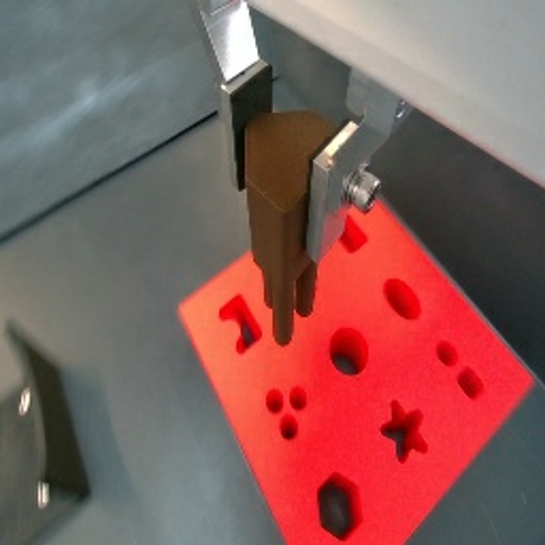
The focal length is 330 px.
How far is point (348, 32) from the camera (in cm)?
7.5
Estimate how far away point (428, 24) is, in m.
0.062
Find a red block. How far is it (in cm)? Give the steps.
Pixel: (380, 401)
Edges: (248, 458), (457, 290)
Size in pixels = √((457 − 248)² + (458 − 290)²) = 268 px
Actual size ≈ 22.8 cm
Depth = focal length × actual size ÷ size in pixels = 330 × 22.8 ÷ 268 = 28.1 cm
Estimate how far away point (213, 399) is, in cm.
33.6
